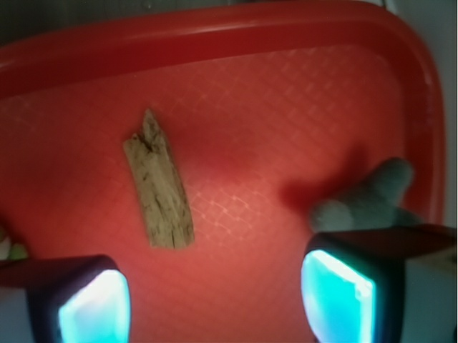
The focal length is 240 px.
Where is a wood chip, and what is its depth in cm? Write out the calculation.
Pixel: (159, 189)
Edge pixels: (141, 124), (175, 248)
Apparent size = sqrt((175 - 141)**2 + (248 - 124)**2) = 129 px
Physical size ~ 5.9 cm
Depth = focal length * physical size / apparent size = 240 * 5.9 / 129 = 11.0 cm
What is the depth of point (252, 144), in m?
0.120
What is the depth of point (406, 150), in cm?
13.4
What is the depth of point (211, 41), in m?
0.102
